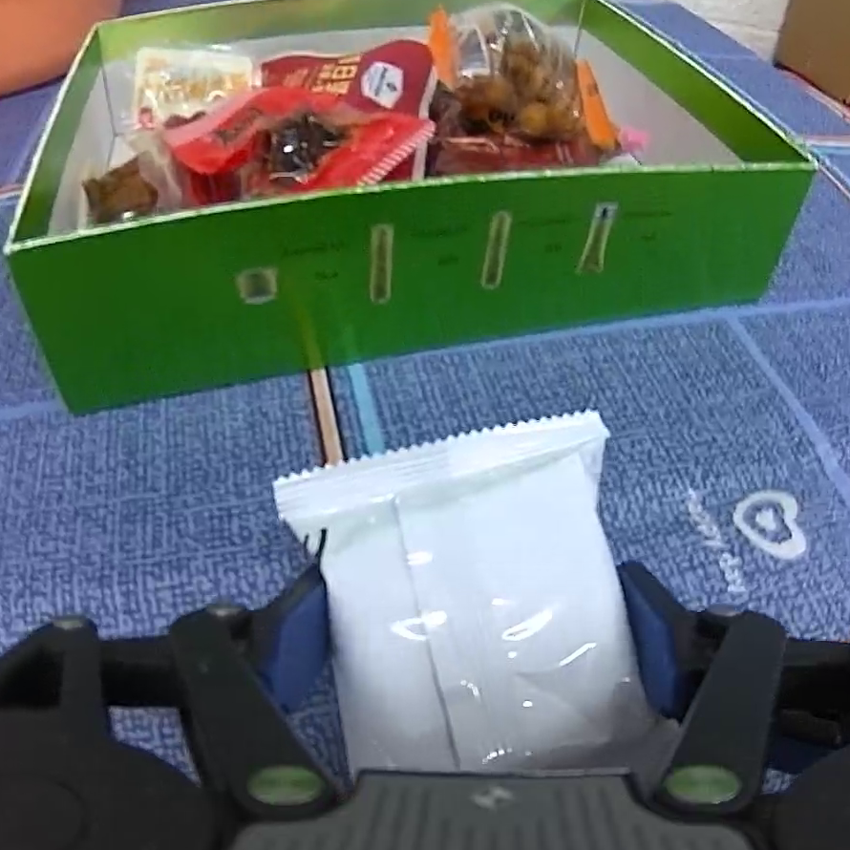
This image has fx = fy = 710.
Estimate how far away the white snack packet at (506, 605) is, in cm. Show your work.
True size ≈ 5.5 cm
Endpoints: (332, 635), (619, 586)
Size in the image = √((619 − 332)² + (635 − 586)²) = 291 px
Distance = focal length × true size / size in the image = 710 × 5.5 / 291 = 13.4 cm
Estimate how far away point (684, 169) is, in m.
0.22
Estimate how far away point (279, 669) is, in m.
0.10
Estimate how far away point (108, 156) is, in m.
0.31
